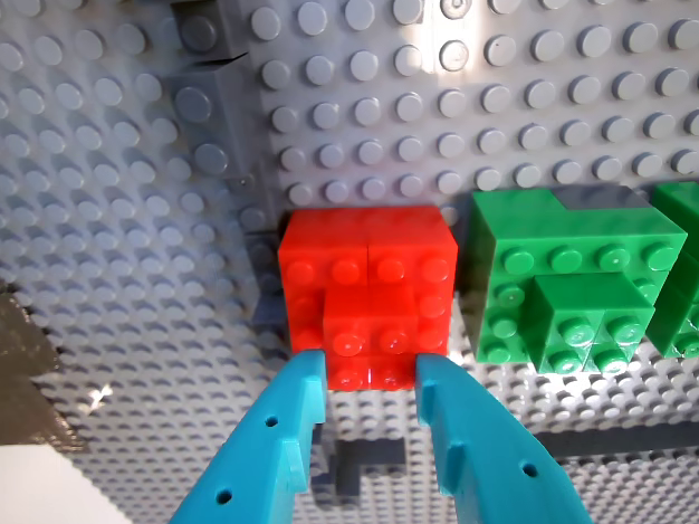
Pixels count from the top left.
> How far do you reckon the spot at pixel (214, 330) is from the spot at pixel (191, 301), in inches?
The 3D distance between the spot at pixel (214, 330) and the spot at pixel (191, 301) comes to 0.4 in.
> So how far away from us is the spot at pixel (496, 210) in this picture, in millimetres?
From the lens, the spot at pixel (496, 210) is about 70 mm away.
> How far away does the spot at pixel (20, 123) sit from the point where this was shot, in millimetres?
From where the picture was taken, the spot at pixel (20, 123) is about 73 mm away.
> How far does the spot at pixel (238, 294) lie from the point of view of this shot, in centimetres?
Along the camera's viewing axis, the spot at pixel (238, 294) is 9.6 cm out.
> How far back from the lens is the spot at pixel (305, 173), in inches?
The range from the camera to the spot at pixel (305, 173) is 3.0 in.
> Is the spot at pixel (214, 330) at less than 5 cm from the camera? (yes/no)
No.
